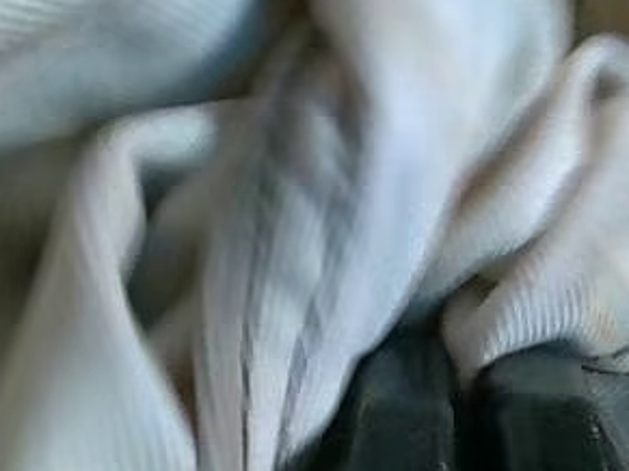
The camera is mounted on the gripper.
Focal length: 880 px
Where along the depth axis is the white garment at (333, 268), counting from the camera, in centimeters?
That's 7.6 centimeters.
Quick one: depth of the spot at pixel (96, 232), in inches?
Looks like 2.9 inches.
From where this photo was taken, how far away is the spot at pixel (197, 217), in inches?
Close to 3.1 inches.
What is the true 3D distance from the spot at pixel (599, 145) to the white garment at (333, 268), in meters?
0.041 meters or so.
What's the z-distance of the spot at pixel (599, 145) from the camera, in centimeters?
Estimated at 10.0 centimeters.
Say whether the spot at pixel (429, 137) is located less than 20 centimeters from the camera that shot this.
Yes.
